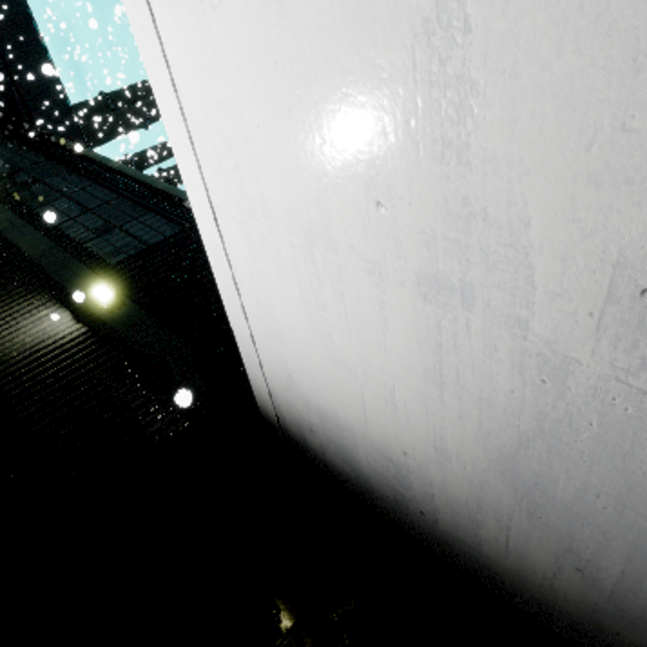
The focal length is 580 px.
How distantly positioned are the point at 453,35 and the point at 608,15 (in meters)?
0.45

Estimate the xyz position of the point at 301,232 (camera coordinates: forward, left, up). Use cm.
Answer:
(286, 10, 43)

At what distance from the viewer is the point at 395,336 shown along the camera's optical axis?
269 cm

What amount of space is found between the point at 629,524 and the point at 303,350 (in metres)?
1.99

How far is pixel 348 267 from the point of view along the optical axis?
8.87ft

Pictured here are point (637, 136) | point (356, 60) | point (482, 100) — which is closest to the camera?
point (637, 136)

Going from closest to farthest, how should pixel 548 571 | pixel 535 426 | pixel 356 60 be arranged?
pixel 356 60
pixel 535 426
pixel 548 571

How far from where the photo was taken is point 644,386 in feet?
5.86

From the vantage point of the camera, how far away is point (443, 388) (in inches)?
103

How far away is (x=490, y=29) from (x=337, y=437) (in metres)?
2.73

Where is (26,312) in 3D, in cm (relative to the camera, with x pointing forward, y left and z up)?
(828, 420, 12)

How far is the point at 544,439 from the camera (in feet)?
7.41

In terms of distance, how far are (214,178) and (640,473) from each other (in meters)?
2.51

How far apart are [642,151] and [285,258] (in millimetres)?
1934

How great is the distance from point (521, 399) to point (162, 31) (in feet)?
7.82

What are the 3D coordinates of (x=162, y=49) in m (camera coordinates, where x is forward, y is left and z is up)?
(2.98, 0.79, 1.33)

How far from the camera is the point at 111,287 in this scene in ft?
27.8

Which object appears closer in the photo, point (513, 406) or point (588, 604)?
point (513, 406)

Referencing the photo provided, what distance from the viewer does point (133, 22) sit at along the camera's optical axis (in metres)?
3.06

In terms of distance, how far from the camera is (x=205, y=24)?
8.54 feet

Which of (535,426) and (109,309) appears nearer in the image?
(535,426)

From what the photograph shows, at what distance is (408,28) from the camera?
5.95 feet

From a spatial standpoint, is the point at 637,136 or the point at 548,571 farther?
the point at 548,571
